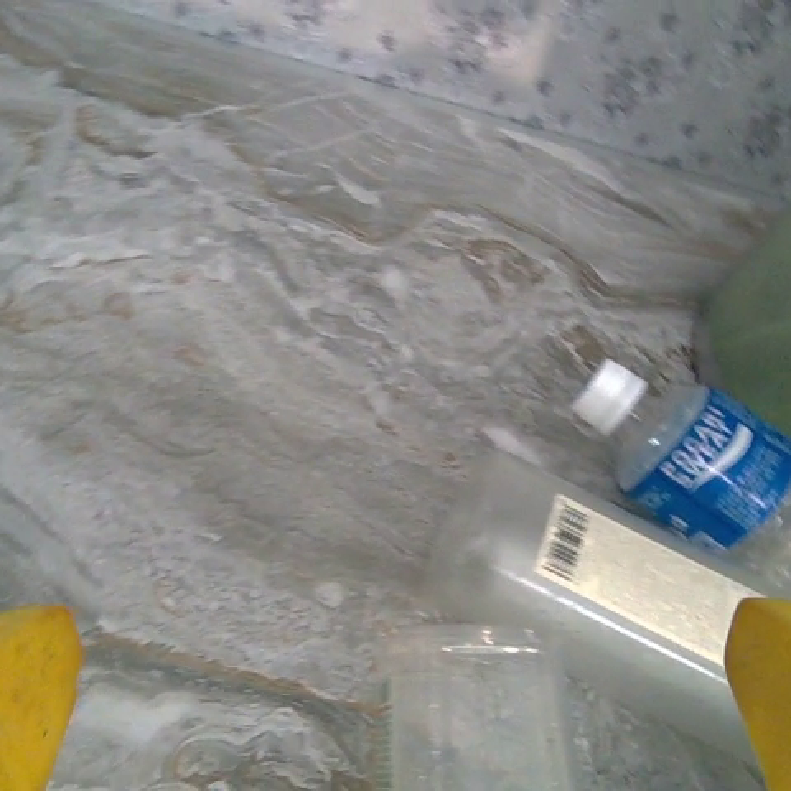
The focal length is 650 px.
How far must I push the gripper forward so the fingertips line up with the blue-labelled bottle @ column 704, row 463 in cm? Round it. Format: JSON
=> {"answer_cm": 16}
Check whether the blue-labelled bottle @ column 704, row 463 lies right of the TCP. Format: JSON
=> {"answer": true}
